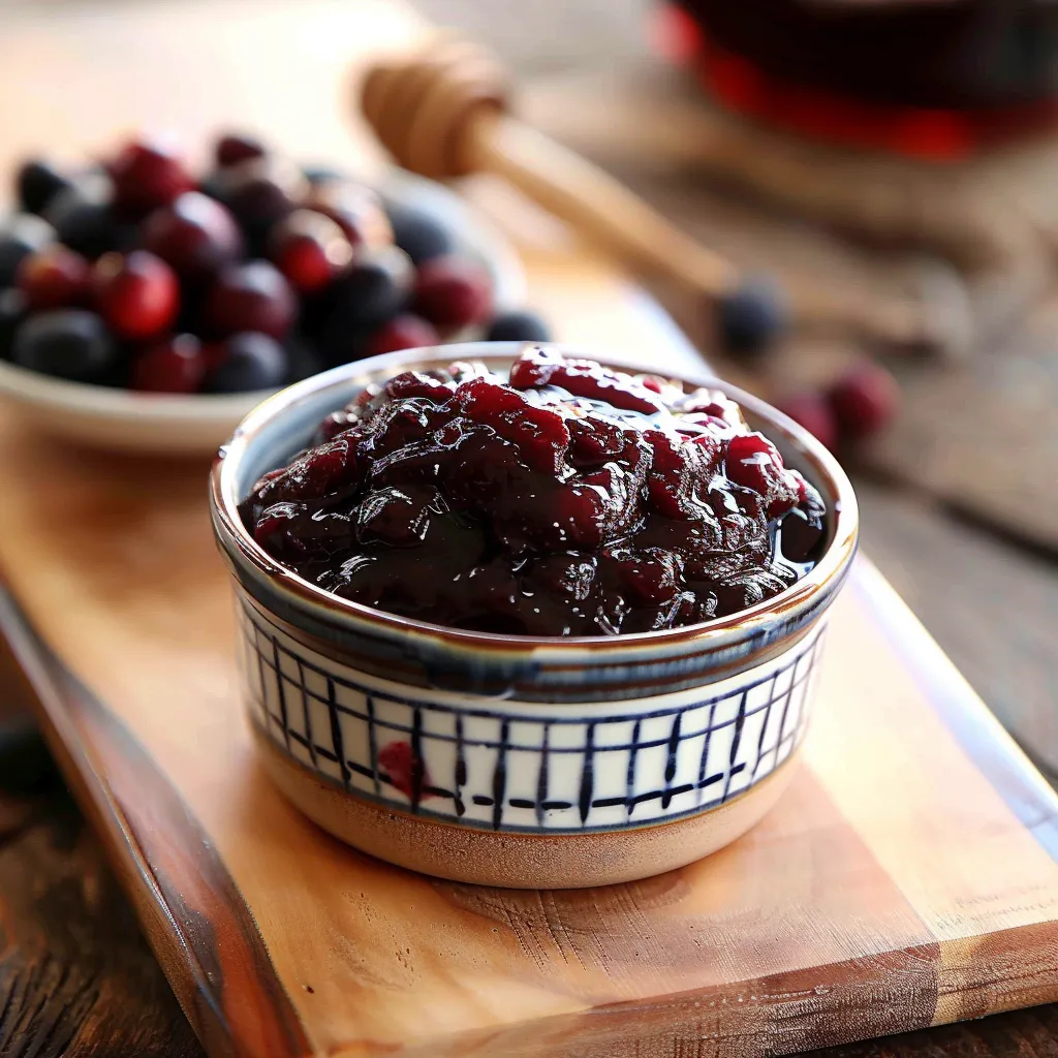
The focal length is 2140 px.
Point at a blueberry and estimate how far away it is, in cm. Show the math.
Location: (67, 346)
Edges: (14, 338), (120, 354)
Size in the image = sqrt((120 - 14)^2 + (354 - 338)^2) = 107 px
Real size ≈ 2.0 cm
Depth = focal length * real size / size in the image = 2140 * 2.0 / 107 = 40.0 cm
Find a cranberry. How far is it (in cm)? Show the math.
Location: (193, 236)
Edges: (144, 224), (243, 248)
Size in the image = sqrt((243 - 144)^2 + (248 - 224)^2) = 102 px
Real size ≈ 2.0 cm
Depth = focal length * real size / size in the image = 2140 * 2.0 / 102 = 42.0 cm
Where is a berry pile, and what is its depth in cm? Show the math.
Location: (540, 500)
Edges: (249, 496), (825, 514)
Size in the image = sqrt((825 - 249)^2 + (514 - 496)^2) = 576 px
Real size ≈ 8.3 cm
Depth = focal length * real size / size in the image = 2140 * 8.3 / 576 = 30.8 cm
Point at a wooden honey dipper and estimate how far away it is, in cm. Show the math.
Location: (483, 134)
Edges: (368, 75), (919, 350)
Size in the image = sqrt((919 - 368)^2 + (350 - 75)^2) = 616 px
Real size ≈ 15.6 cm
Depth = focal length * real size / size in the image = 2140 * 15.6 / 616 = 54.2 cm
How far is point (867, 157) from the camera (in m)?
0.62
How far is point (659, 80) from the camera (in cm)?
69.2
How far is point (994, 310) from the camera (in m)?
0.53
